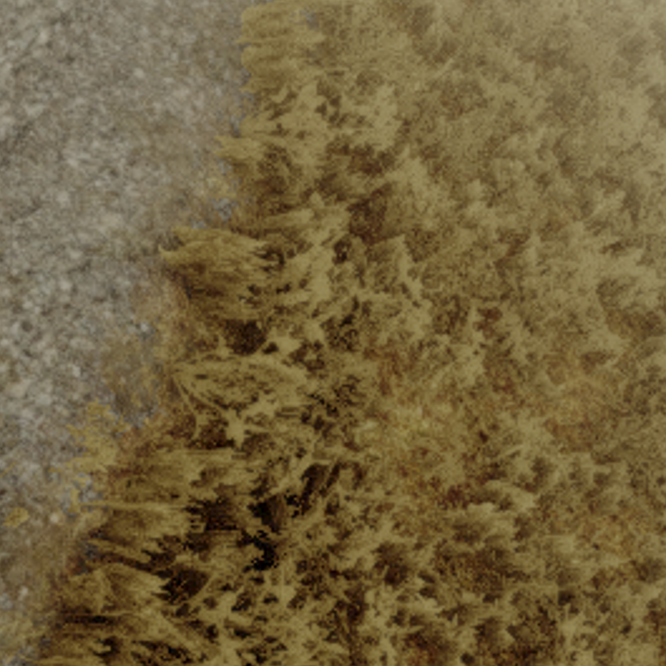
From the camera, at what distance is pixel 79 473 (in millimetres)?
3808

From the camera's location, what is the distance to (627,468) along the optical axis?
5.50 meters

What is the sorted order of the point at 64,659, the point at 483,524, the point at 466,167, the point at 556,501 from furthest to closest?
the point at 466,167 > the point at 556,501 > the point at 483,524 > the point at 64,659

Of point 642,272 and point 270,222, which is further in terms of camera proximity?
point 642,272

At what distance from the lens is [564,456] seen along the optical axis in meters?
5.12

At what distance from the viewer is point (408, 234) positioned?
5.31 metres

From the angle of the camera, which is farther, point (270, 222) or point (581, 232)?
point (581, 232)

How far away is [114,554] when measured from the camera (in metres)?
3.99

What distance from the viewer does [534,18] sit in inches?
261

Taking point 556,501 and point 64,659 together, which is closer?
point 64,659

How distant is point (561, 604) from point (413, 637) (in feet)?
3.19

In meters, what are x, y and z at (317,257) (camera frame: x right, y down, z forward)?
(-0.09, -0.47, 4.68)

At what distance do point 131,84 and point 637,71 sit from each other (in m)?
4.96

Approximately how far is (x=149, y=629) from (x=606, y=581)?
2974 millimetres

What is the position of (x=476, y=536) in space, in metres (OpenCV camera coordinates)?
(0.82, 1.13, 4.90)

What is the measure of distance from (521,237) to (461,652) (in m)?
3.01

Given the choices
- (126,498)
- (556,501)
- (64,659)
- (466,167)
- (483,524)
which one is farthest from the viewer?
(466,167)

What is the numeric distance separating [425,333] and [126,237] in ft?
6.16

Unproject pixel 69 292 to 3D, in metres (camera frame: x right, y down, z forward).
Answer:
(-1.30, -0.22, 3.97)

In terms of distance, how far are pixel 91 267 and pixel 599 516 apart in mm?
3543

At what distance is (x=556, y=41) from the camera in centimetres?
687

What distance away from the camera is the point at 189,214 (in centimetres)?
450

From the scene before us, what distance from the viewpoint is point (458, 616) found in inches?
185
